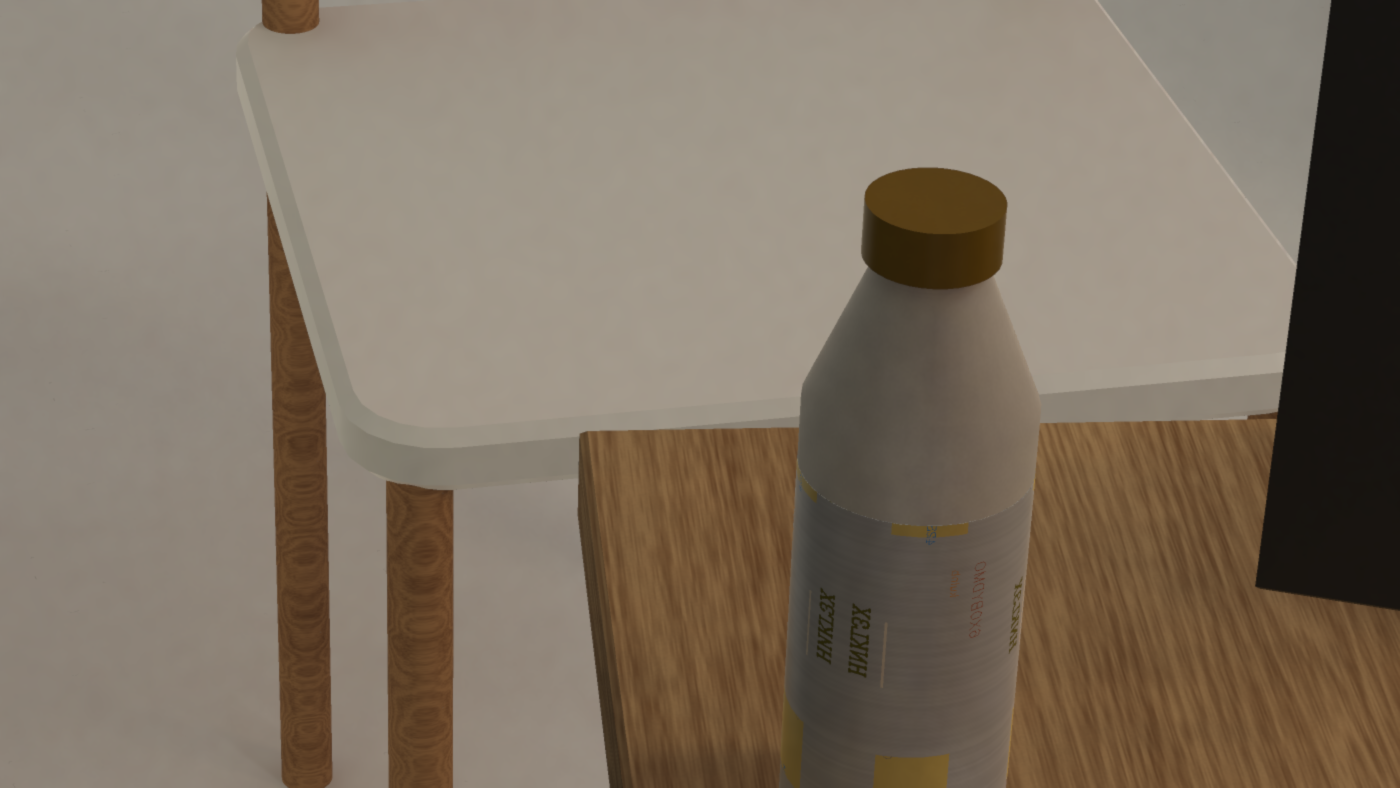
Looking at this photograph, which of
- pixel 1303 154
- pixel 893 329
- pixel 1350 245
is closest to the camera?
pixel 1350 245

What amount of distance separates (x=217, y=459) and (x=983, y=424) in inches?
64.64

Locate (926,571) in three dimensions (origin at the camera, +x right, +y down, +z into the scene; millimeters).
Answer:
(48, 38, 819)

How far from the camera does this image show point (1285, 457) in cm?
76.6

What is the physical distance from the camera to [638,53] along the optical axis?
1873 millimetres

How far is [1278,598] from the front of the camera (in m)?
0.966

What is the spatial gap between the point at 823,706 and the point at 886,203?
118 mm

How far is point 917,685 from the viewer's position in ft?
2.736

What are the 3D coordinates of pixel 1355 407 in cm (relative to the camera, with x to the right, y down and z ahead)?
(12.9, 0.3, 75.6)

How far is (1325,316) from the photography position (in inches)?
29.46

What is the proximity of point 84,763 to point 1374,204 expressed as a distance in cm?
149.2

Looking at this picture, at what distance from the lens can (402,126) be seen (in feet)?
5.895

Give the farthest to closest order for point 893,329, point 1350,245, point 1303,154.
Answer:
1. point 1303,154
2. point 893,329
3. point 1350,245

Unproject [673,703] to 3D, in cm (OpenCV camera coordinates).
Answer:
(-0.6, 7.4, 91.8)

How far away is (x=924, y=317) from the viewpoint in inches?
31.52

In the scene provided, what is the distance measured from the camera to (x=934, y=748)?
33.21 inches

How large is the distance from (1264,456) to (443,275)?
0.704 m

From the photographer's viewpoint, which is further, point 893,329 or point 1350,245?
point 893,329

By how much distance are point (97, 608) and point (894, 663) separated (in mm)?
1485

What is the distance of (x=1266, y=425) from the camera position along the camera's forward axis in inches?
40.92

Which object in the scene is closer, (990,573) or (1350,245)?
(1350,245)

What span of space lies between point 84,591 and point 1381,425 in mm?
1602

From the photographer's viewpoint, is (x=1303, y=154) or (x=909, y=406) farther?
(x=1303, y=154)
